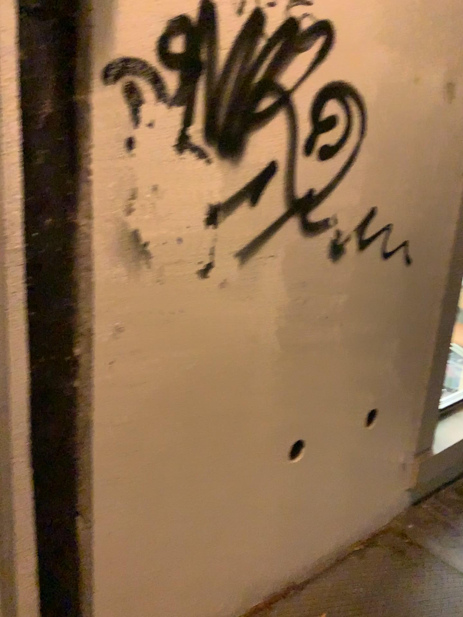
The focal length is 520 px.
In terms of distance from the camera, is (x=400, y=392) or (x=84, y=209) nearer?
(x=84, y=209)

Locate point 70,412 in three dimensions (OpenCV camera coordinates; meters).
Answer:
(-0.32, 0.22, 1.03)

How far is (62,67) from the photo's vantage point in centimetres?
88

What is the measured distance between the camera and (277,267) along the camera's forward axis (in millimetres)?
1297

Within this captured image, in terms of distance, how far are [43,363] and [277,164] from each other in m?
0.69

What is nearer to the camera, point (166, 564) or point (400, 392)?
point (166, 564)

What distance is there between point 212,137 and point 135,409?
23.7 inches

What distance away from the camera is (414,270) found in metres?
1.75

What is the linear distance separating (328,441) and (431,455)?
79 cm

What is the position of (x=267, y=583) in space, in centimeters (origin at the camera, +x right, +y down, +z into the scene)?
(12, 89, 162)

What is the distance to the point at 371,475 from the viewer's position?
1.91m

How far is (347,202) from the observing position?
142cm

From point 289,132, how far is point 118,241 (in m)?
0.50

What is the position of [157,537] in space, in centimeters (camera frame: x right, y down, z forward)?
(-18, 57, 124)

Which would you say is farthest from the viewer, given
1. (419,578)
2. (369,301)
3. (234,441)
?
(419,578)

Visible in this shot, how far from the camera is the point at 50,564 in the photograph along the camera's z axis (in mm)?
1085

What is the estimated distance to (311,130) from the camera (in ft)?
4.13

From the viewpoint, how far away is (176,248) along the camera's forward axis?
1082mm

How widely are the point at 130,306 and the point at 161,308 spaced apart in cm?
8

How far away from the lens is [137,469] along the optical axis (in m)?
1.16

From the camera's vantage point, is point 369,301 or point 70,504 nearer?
point 70,504

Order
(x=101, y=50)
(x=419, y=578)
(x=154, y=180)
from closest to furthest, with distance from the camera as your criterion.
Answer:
(x=101, y=50) < (x=154, y=180) < (x=419, y=578)

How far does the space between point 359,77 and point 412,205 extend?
484 mm
